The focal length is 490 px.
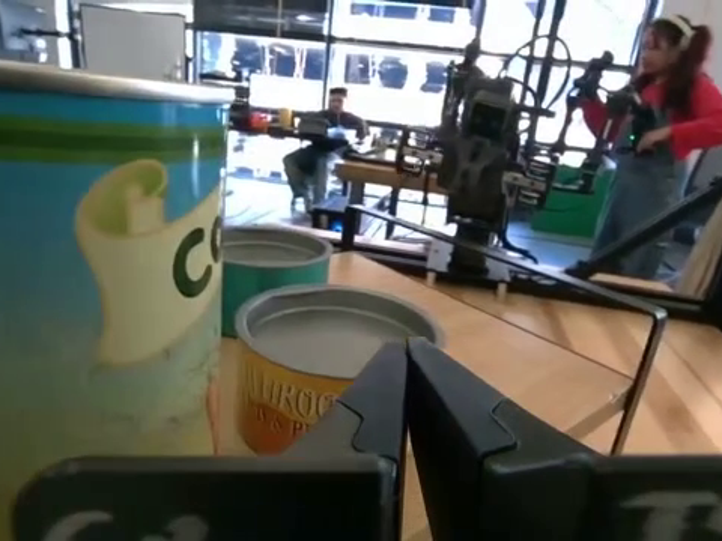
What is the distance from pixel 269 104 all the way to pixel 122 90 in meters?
4.298

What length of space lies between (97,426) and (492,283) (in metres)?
0.699

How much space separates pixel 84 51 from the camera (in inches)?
164.20

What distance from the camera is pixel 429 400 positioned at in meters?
0.082

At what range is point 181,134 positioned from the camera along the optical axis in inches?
2.84

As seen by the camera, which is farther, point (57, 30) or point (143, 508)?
point (57, 30)

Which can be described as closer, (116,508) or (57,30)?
(116,508)

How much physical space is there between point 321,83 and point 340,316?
4.110m

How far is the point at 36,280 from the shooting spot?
6.3cm

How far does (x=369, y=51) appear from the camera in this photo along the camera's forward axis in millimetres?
3838

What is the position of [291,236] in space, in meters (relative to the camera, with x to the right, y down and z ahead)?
(-0.034, -0.016, 0.237)

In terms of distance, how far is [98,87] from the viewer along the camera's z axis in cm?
6.2

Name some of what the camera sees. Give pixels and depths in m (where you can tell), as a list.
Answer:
- orange can [309,361]
- large blue can [38,286]: 0.063 m

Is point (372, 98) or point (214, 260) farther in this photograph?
point (372, 98)

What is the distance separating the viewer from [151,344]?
0.075 metres

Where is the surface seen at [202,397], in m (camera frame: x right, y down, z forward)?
(-0.029, 0.023, 0.089)

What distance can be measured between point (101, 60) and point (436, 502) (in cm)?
504.9

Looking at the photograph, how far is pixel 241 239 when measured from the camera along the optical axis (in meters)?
0.233
